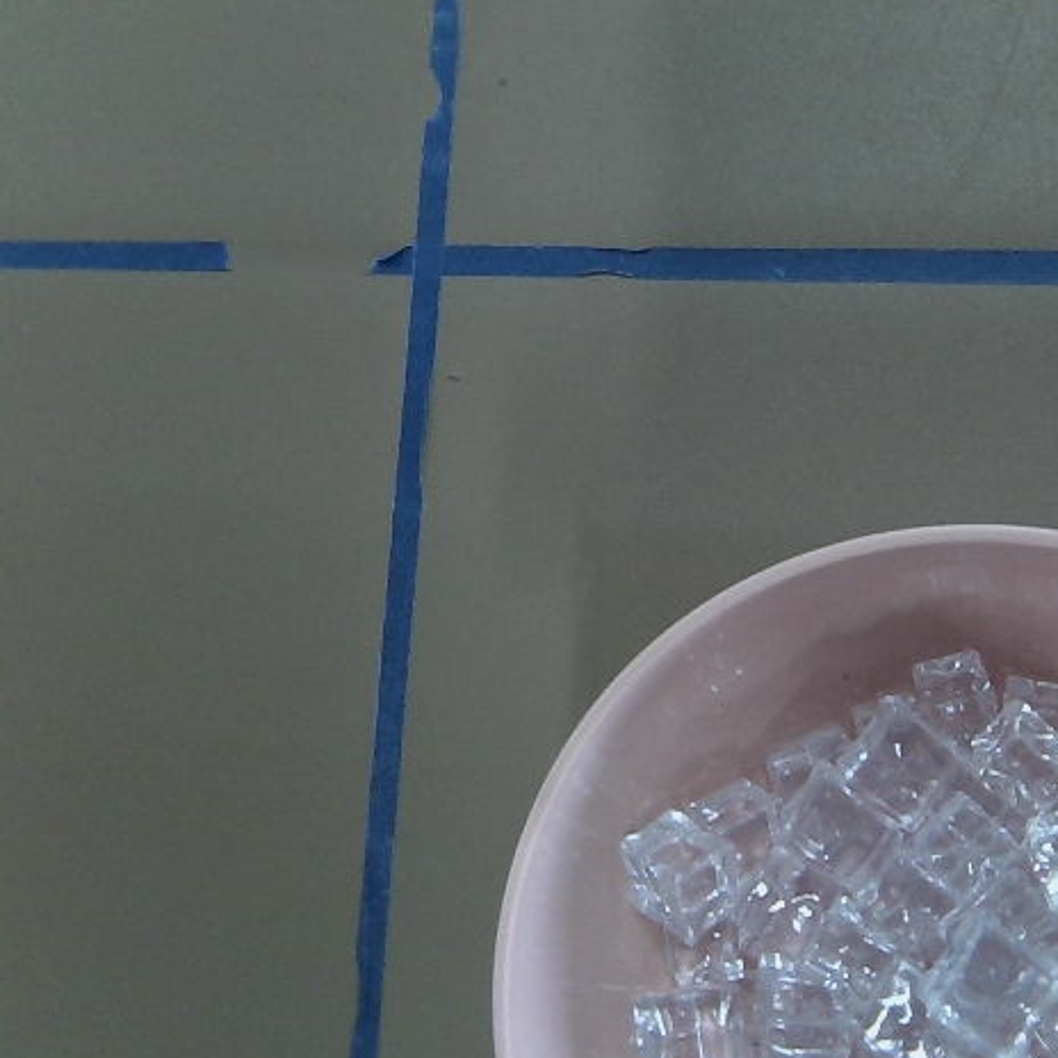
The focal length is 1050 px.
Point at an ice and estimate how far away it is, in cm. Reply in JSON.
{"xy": [687, 1031], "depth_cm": 27.6}
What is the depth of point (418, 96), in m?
0.35
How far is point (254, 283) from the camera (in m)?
0.35
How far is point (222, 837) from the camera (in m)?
0.35
